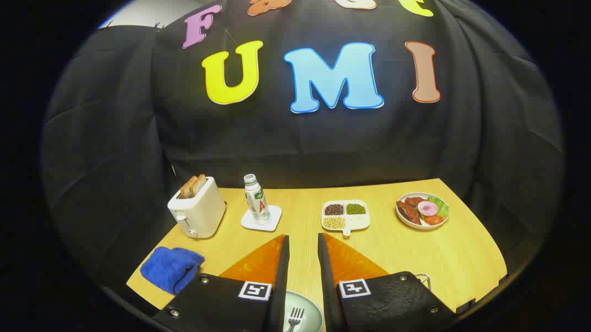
Q1. Kindly provide the distance between the point at (252, 92) and the point at (345, 262). Report lengths in inches.
A1. 25.0

Q2. Which is at less depth: the point at (303, 97) or the point at (229, 264)?
A2. point at (229, 264)

Q3. Which has the larger depth value, the point at (201, 261) or the point at (345, 262)?
A3. point at (201, 261)

